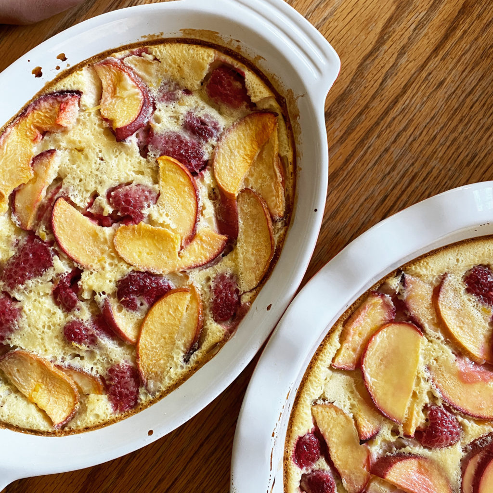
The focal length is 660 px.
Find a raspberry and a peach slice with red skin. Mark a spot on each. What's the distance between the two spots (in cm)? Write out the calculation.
Raspberry: pixel (178, 149), depth ≈ 34.4 cm
Peach slice with red skin: pixel (165, 248), depth ≈ 34.0 cm
Offset in the image plane ≈ 5.2 cm
Depth offset = 34.4 − 34.0 = 0.4 cm
Total distance = √(offset in the image plane² + depth offset²) = √(5.2² + 0.4²) = 5.2 cm
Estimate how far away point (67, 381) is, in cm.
34.0
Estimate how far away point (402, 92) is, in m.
0.363
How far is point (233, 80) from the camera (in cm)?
35.2
